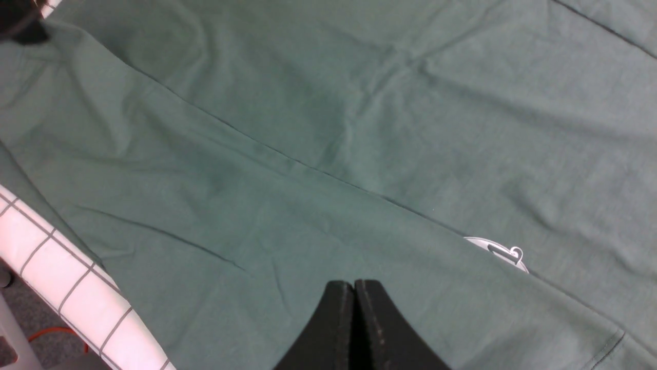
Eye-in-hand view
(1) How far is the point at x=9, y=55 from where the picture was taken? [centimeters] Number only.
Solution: 46.3
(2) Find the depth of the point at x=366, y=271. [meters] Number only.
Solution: 0.337
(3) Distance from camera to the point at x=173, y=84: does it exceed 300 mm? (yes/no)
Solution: Yes.
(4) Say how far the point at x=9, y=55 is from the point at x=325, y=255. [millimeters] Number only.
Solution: 386
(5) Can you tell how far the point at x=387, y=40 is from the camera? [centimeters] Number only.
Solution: 40.0
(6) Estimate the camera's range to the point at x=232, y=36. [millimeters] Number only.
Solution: 428
